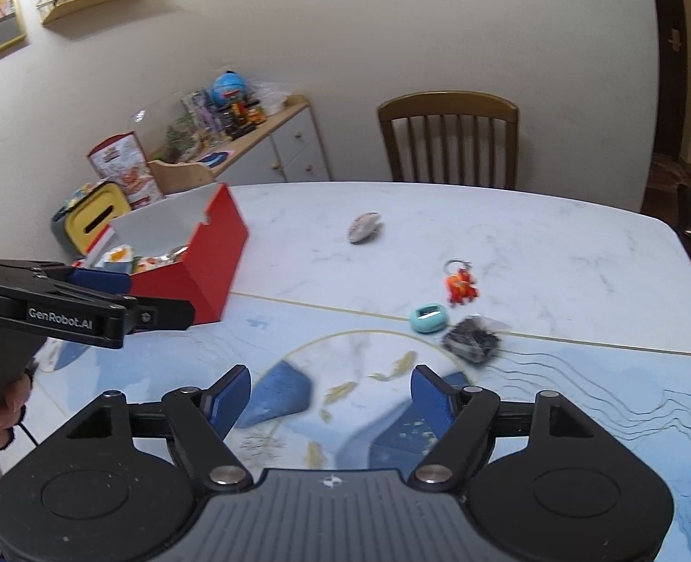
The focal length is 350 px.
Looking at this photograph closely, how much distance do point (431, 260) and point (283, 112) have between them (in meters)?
0.979

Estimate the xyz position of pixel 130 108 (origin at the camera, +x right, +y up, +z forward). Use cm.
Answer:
(-68.8, 56.5, 87.9)

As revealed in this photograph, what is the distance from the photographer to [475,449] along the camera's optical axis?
0.216 feet

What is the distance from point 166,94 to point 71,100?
38.0 cm

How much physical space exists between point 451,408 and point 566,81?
1.224 meters

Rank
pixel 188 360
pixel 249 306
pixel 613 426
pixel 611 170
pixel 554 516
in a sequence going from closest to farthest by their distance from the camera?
pixel 554 516 < pixel 613 426 < pixel 188 360 < pixel 249 306 < pixel 611 170

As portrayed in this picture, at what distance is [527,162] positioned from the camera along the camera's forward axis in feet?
3.597

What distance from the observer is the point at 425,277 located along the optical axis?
17.15 inches

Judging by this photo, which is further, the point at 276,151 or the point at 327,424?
the point at 276,151

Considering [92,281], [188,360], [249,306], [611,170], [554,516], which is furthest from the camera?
[611,170]

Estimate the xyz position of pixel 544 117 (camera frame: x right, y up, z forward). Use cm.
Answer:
(68.0, 55.5, 95.4)

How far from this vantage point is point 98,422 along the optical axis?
0.222ft

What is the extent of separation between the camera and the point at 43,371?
0.457 m

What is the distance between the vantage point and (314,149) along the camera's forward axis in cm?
130.0

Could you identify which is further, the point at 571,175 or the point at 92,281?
the point at 571,175

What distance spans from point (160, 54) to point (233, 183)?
25.12 inches

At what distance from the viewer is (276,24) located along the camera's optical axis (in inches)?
40.34

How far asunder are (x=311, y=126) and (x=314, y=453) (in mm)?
1235

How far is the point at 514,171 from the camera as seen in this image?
99.1 centimetres

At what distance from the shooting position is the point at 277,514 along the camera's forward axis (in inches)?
1.78

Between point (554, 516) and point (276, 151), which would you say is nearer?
point (554, 516)

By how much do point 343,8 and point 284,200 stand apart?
0.812 metres

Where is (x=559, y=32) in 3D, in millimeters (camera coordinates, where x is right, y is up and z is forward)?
(679, 775, 729)
